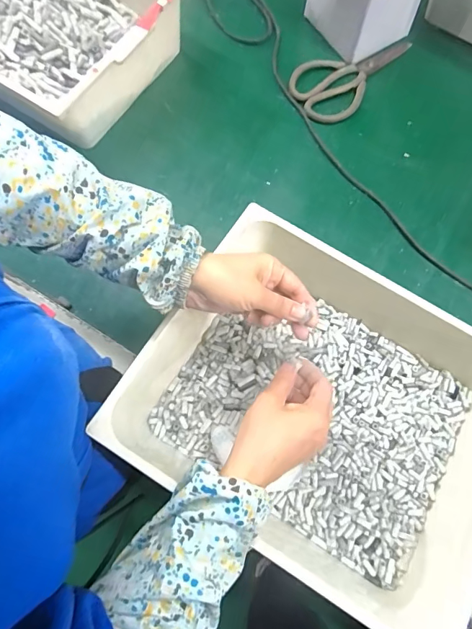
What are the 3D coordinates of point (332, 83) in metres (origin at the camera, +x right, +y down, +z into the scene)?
(0.150, -0.358, 0.620)

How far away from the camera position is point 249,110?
62.8cm

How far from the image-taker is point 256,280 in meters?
0.35

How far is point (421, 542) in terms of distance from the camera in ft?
1.45

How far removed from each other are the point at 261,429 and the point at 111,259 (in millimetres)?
181

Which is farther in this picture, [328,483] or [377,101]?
[377,101]

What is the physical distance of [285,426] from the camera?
0.35 metres

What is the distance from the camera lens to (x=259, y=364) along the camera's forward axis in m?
0.50

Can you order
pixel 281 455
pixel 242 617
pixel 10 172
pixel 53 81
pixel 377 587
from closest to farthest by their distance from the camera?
pixel 10 172 < pixel 281 455 < pixel 377 587 < pixel 53 81 < pixel 242 617

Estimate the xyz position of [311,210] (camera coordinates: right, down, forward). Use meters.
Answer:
(0.108, -0.149, 0.583)

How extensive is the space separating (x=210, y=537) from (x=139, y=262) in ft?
0.68

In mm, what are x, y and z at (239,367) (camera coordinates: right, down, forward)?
(6, 60, 503)

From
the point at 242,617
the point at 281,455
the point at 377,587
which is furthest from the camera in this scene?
the point at 242,617

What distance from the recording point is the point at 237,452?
335mm

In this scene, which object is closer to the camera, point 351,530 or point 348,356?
point 351,530

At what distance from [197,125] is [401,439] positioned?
518 mm

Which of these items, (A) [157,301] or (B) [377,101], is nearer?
(A) [157,301]

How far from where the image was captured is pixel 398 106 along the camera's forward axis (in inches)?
24.33

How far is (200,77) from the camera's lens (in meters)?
0.64

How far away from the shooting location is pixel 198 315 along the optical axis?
0.44 meters

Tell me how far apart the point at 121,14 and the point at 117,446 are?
654 millimetres

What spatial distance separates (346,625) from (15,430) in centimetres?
131.9

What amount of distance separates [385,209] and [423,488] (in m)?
0.36
